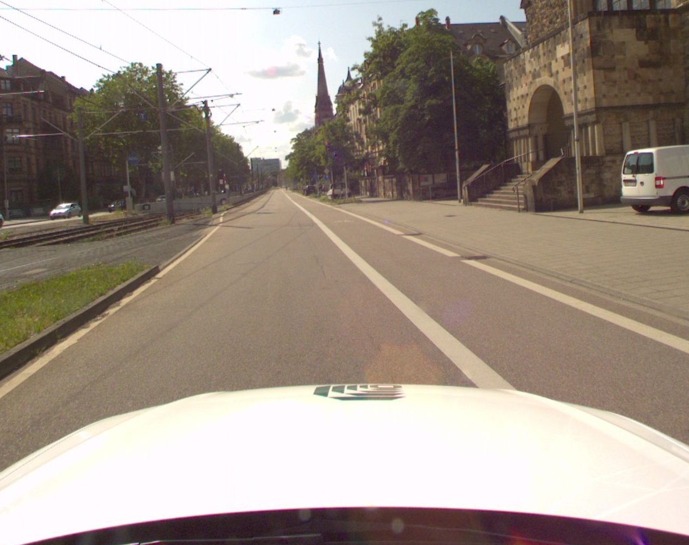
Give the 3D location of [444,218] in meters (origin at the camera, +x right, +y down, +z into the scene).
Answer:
(3.67, -2.00, 19.42)

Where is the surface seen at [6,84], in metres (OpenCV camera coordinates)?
(-42.38, -23.29, 65.36)

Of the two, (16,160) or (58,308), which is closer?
(58,308)

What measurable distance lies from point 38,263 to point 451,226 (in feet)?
36.4

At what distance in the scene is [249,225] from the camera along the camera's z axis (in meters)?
21.3

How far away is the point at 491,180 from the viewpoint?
24912 mm

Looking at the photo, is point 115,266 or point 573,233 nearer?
point 115,266

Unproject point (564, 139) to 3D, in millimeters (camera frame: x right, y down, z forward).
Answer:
(10540, -6242, 24857)

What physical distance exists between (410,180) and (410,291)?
88.7 ft

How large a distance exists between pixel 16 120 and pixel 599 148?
70804 millimetres

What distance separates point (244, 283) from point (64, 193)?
220 feet

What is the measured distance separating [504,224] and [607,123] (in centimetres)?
698

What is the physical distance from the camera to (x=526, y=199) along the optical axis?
19.1m

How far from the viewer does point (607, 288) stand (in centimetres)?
723

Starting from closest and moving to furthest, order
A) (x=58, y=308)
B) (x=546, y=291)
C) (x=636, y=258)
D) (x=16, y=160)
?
(x=58, y=308)
(x=546, y=291)
(x=636, y=258)
(x=16, y=160)

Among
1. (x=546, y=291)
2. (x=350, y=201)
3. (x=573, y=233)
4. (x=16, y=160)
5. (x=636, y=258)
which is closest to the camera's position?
(x=546, y=291)

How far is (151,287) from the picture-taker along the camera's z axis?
8913mm

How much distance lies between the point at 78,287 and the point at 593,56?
700 inches

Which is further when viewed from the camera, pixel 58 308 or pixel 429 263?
pixel 429 263

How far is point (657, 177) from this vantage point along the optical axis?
14010mm

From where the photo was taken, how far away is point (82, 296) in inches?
286

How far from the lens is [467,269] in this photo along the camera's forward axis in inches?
370

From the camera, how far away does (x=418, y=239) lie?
14210 millimetres
